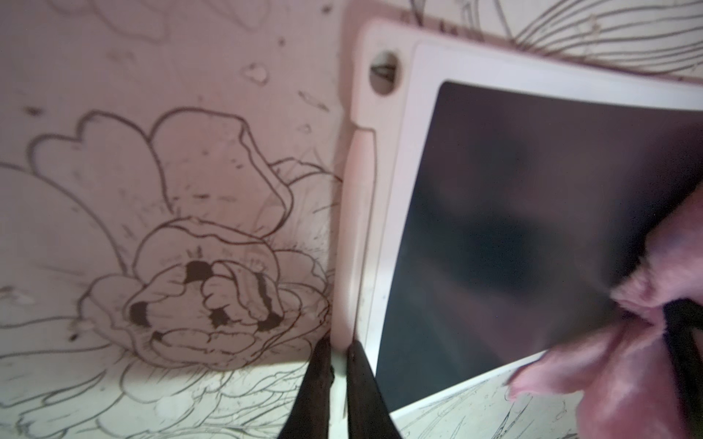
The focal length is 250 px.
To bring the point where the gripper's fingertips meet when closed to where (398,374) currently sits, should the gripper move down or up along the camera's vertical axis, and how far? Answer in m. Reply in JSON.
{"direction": "down", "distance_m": 0.019}

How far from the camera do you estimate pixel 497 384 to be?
0.164 m

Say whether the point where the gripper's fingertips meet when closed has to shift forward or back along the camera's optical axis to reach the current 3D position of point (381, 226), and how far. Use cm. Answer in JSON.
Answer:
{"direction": "back", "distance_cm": 2.2}

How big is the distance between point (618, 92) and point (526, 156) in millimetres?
36

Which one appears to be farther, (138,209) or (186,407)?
(186,407)

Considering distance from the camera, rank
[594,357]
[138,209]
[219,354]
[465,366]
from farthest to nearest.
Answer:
1. [594,357]
2. [465,366]
3. [219,354]
4. [138,209]

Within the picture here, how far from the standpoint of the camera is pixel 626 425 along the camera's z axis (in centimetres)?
14.9

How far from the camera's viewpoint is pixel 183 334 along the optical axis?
0.234 feet

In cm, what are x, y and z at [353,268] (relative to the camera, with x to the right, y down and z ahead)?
(0.4, 1.6, 7.6)

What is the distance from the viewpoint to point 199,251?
62 mm

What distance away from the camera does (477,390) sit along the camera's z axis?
15.7 centimetres

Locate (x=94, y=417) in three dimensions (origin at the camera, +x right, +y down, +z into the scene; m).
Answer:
(-0.074, 0.058, 0.075)

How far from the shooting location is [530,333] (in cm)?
14.1

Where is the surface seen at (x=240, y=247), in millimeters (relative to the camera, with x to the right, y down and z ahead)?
(-26, 8, 65)

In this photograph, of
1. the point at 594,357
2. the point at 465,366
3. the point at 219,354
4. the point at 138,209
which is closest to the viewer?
the point at 138,209

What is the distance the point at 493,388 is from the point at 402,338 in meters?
0.116

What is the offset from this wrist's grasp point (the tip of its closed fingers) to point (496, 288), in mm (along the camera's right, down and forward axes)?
(68, -21, 11)

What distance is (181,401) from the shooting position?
8.3 cm

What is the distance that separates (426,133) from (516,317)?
0.371ft

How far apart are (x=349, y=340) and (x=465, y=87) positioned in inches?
3.24

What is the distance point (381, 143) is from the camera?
6.2 cm

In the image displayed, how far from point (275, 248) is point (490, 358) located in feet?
0.466

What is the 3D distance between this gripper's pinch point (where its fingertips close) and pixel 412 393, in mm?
61

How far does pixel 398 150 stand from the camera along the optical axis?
2.53 inches

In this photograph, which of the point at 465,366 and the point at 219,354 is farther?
the point at 465,366

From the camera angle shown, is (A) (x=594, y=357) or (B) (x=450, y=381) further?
(A) (x=594, y=357)

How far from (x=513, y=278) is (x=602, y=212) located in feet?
0.151
